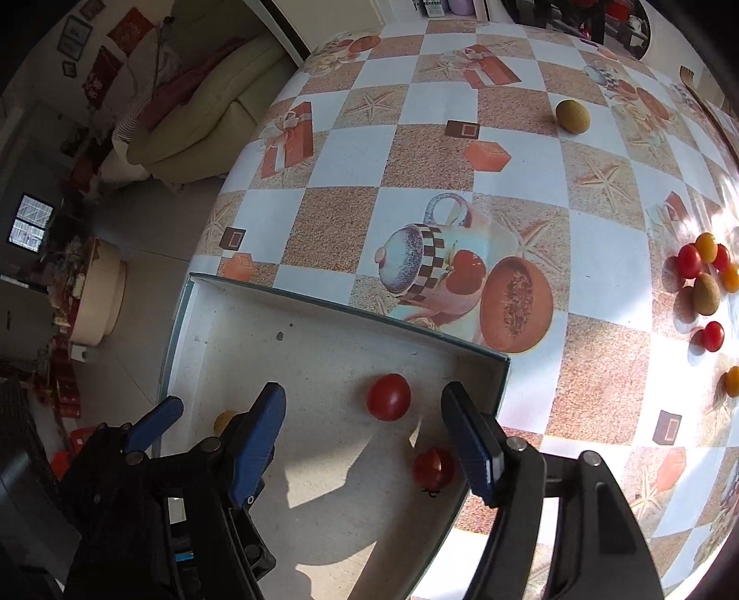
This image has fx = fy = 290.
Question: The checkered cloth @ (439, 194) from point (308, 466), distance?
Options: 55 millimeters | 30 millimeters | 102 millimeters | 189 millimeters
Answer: 189 millimeters

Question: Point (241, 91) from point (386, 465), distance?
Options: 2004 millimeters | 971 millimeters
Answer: 971 millimeters

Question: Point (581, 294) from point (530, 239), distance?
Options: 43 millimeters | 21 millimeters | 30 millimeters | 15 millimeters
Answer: 43 millimeters

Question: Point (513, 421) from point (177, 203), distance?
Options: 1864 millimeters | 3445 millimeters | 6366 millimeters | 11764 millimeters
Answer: 1864 millimeters

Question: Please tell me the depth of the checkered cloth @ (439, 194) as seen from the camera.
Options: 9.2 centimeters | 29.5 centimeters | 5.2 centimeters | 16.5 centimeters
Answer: 16.5 centimeters

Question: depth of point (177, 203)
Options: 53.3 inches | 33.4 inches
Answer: 53.3 inches

